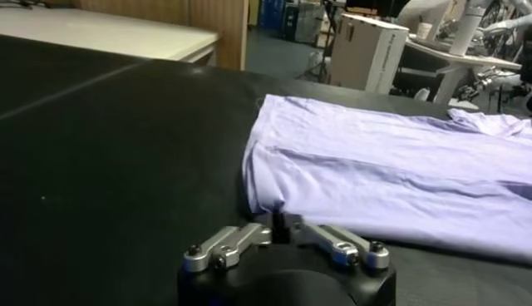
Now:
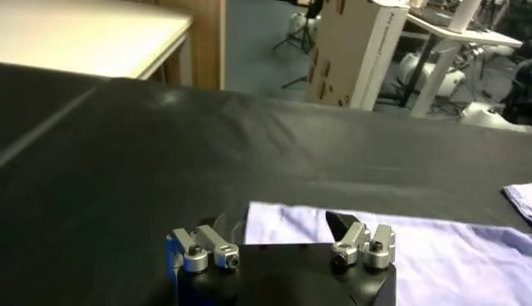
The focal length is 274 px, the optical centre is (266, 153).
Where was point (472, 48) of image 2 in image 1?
[481, 79]
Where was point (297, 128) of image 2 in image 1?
[296, 93]
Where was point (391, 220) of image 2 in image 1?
[363, 142]
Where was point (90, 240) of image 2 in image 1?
[133, 128]
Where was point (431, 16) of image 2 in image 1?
[434, 44]
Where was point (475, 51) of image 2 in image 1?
[484, 81]
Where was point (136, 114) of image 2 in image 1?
[170, 77]
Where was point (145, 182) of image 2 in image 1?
[174, 108]
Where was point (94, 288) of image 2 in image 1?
[136, 147]
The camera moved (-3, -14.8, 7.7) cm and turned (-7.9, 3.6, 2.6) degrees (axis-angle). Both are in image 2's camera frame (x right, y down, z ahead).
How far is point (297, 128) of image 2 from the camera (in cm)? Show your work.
Same point in image 1: (296, 93)
Lens distortion: small
With the camera's turn undone = (296, 93) rotated by (7.9, -3.6, -2.6) degrees = (276, 51)
Disparity in y = 51 - 128 = -77 px
Pixels from centre = 51 - 153 = -102 px
Depth = (focal length * move down - pixels from centre * move ahead) / disparity = (274 * (-14.8) - (-102) * 7.7) / (-77) = (-4055.2 - (-785.4)) / (-77) = -3269.8 / (-77) = 42.5 cm
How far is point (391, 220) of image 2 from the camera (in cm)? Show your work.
Same point in image 1: (363, 142)
Lens distortion: small
With the camera's turn undone = (363, 142) rotated by (7.9, -3.6, -2.6) degrees = (344, 100)
Disparity in y = 100 - 220 = -120 px
Pixels from centre = 100 - 153 = -53 px
Depth = (focal length * move down - pixels from centre * move ahead) / disparity = (274 * (-14.8) - (-53) * 7.7) / (-120) = (-4055.2 - (-408.1)) / (-120) = -3647.1 / (-120) = 30.4 cm
